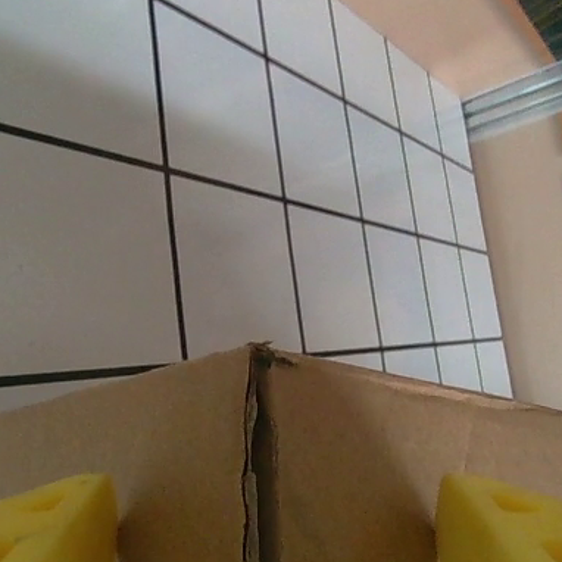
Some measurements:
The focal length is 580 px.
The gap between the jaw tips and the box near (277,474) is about 0.017 m.
